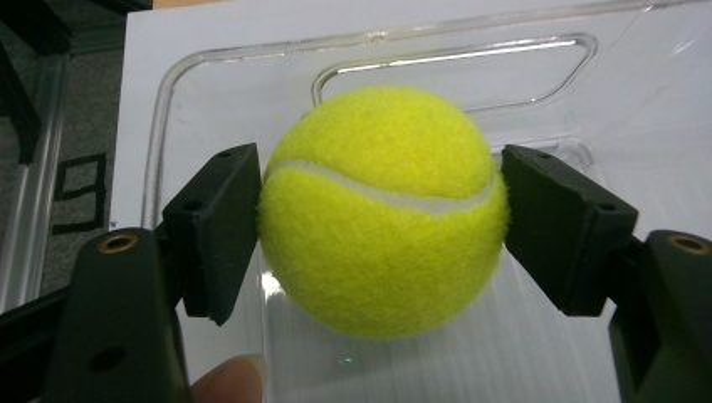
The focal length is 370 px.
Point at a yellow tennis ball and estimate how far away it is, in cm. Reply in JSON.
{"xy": [382, 209], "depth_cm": 6.6}
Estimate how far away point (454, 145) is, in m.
0.072
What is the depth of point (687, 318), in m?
0.052
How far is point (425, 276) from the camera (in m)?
0.070
